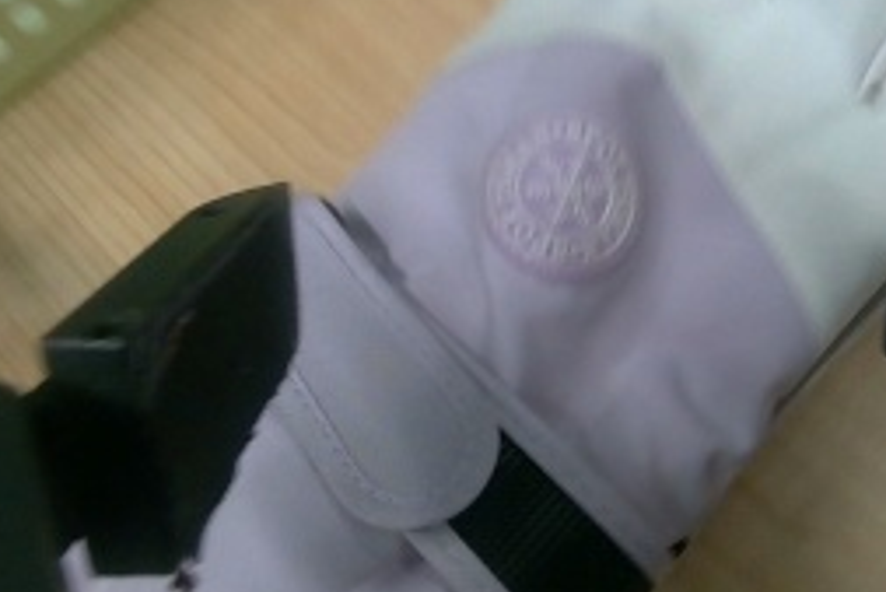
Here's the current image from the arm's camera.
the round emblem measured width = 0.026 m
